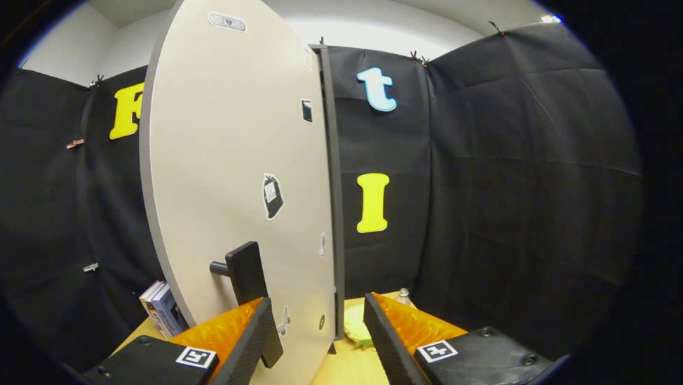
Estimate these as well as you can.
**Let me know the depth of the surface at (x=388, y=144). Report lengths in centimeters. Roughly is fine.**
approximately 112 cm

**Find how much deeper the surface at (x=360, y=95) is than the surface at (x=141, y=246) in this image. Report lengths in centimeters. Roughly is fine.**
approximately 35 cm

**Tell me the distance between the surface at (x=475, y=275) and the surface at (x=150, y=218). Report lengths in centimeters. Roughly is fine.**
approximately 123 cm

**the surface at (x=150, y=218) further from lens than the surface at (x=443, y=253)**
no

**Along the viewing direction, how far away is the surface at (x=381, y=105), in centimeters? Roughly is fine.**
approximately 108 cm

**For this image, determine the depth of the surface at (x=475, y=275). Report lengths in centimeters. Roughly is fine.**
approximately 93 cm

